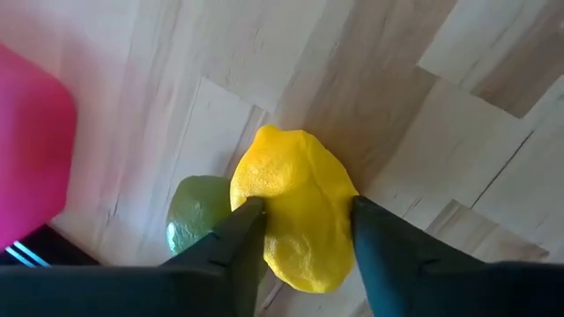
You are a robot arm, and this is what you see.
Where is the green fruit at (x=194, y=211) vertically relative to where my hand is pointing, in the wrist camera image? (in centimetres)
0.1 cm down
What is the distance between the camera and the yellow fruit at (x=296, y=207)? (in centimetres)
9.4 cm
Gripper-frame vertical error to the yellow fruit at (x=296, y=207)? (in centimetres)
0.9 cm up
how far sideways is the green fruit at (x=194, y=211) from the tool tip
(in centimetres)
4.4 cm left
